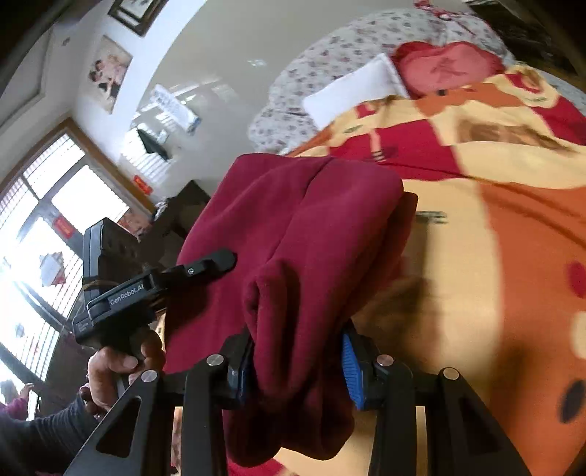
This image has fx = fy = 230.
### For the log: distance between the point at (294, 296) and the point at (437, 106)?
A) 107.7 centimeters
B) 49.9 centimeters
B) 49.9 centimeters

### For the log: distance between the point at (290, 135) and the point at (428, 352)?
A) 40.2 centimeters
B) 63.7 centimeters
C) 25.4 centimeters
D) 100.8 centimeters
D) 100.8 centimeters

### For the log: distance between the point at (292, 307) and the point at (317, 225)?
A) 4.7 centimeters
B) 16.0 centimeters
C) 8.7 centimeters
A) 4.7 centimeters

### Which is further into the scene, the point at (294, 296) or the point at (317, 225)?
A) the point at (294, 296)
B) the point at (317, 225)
B) the point at (317, 225)

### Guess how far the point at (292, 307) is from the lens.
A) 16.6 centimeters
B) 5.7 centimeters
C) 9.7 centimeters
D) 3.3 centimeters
C) 9.7 centimeters

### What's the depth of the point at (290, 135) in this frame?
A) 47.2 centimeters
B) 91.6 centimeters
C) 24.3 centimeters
B) 91.6 centimeters

